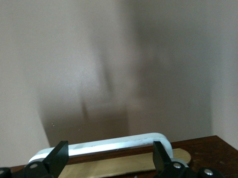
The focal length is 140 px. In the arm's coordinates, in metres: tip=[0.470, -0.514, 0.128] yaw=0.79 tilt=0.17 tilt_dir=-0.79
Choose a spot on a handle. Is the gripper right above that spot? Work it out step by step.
Handle: pixel (111, 143)
Going straight down, the gripper lands at: (111, 145)
Offset right in the picture ≈ 0.001 m
Offset up in the picture ≈ 0.004 m
Picture right, in the arm's axes = (cos(yaw), sin(yaw)) = (cos(0.79), sin(0.79)) = (0.704, 0.710)
Picture up, in the arm's axes = (-sin(yaw), cos(yaw)) = (-0.710, 0.704)
Move = offset right × picture right + offset up × picture up = 0.001 × (0.704, 0.710) + 0.004 × (-0.710, 0.704) = (-0.002, 0.004) m
Target = tip + move = (0.470, -0.514) + (-0.002, 0.004) = (0.468, -0.510) m
Length of the move = √((-0.002)² + 0.004²) = 0.004 m
Lined up (within 0.02 m)? 0.004 < 0.02, so yes
